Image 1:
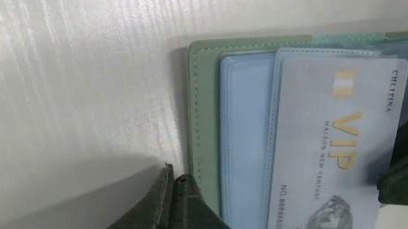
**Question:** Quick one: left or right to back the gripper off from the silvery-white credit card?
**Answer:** left

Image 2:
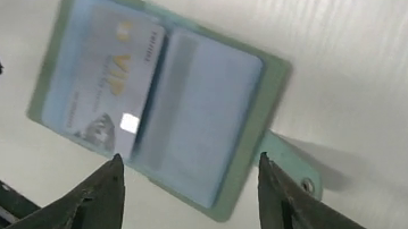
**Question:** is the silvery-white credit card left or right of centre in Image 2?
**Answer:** left

